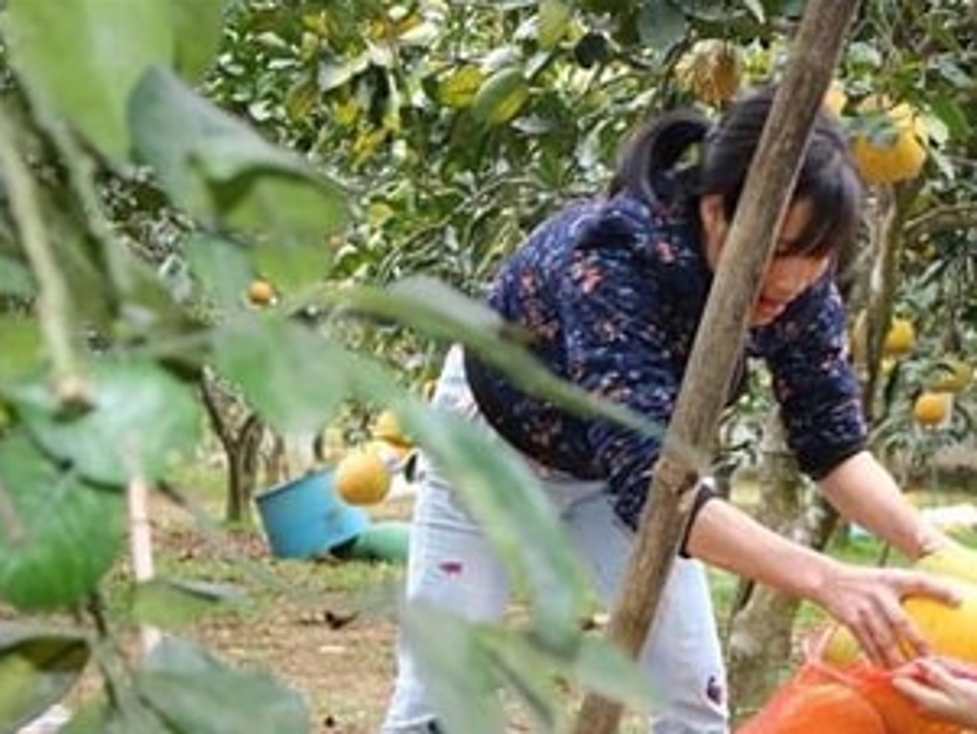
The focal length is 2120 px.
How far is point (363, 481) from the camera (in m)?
8.102
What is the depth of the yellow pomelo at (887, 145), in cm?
344.1
